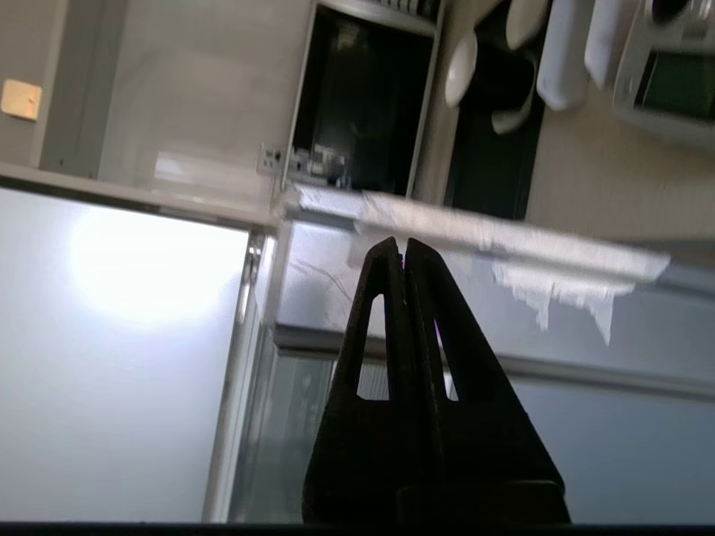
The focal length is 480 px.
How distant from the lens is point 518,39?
27.83 inches

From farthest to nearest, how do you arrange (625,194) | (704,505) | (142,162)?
(142,162)
(704,505)
(625,194)

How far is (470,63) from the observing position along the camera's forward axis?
62.7 cm

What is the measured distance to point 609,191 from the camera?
489 millimetres

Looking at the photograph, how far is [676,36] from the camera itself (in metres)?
0.374

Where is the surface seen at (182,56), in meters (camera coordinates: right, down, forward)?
(-0.479, -0.576, 1.311)

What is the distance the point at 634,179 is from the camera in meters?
0.458

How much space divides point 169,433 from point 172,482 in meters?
0.072

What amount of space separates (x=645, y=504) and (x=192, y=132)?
137.4cm

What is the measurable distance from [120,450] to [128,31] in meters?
1.104

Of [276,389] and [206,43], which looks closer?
[276,389]

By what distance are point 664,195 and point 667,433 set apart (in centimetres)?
71.6

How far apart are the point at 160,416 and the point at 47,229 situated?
1.018 ft

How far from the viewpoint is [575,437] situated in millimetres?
875

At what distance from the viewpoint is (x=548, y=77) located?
0.546 metres

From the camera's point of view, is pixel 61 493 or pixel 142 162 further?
pixel 142 162

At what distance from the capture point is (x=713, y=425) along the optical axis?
3.107 ft

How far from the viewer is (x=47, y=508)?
0.680 meters

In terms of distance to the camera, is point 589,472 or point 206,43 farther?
point 206,43

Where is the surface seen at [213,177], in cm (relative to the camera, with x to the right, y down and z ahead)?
(-40.4, -25.4, 134.9)

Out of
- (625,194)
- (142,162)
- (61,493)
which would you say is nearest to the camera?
(625,194)

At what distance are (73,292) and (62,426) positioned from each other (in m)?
0.192

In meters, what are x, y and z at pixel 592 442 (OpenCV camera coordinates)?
(0.436, 0.325, 0.883)
